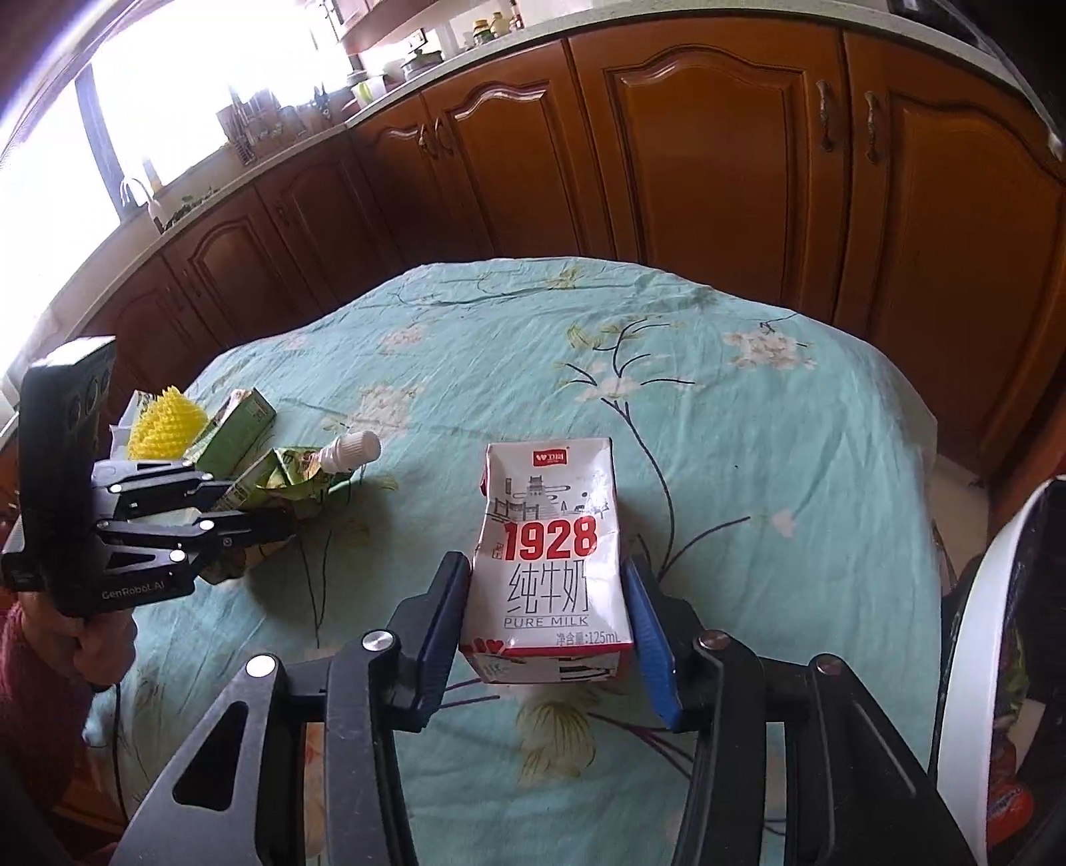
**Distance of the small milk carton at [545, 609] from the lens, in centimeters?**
Around 10.1 centimeters.

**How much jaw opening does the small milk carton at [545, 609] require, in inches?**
I'd say 1.6 inches.

